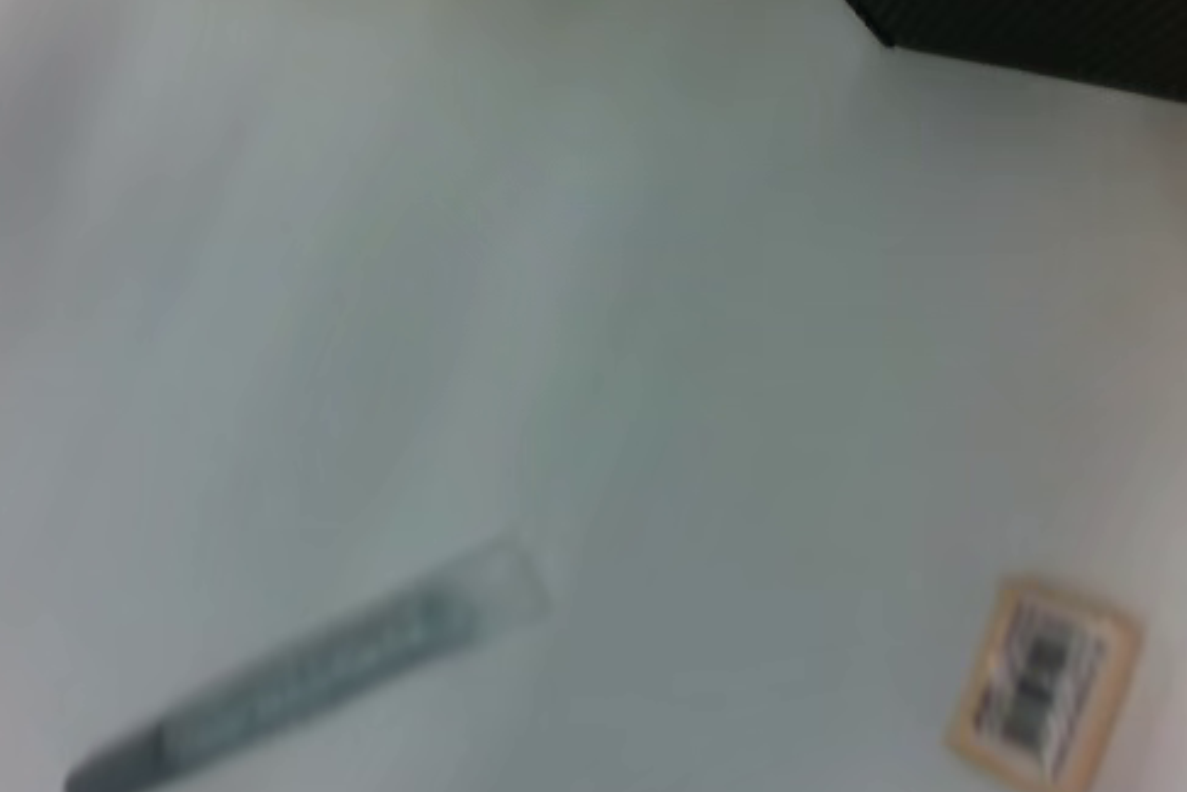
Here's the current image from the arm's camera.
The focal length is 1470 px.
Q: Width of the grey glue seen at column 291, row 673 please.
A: 0.7 in
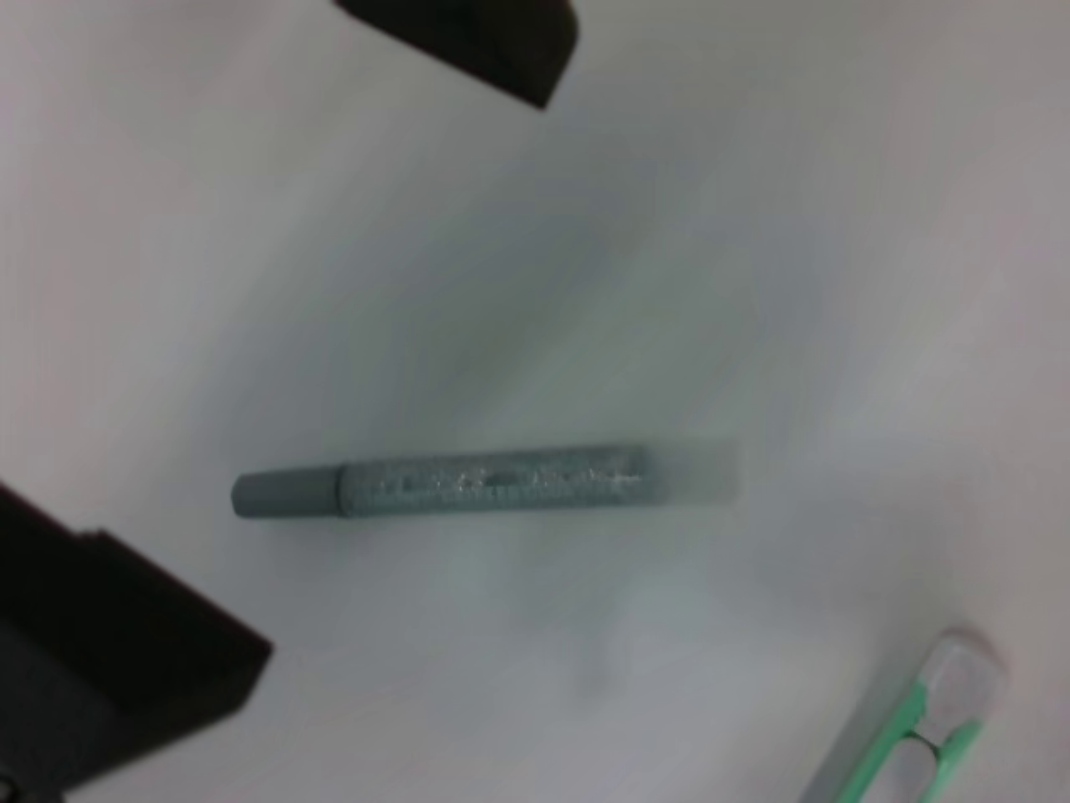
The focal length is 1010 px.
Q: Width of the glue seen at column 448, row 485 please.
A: 0.5 in
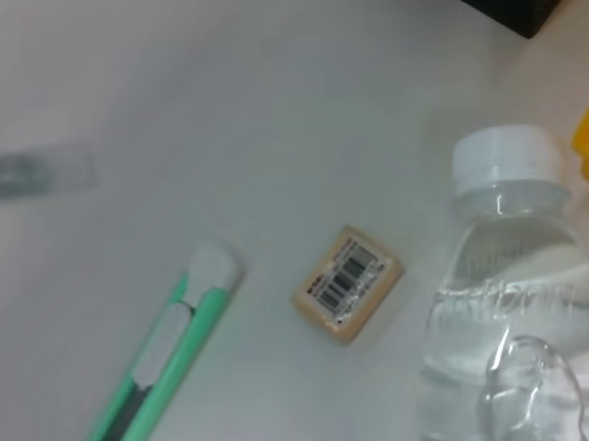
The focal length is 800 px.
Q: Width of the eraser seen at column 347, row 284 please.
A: 1.2 in
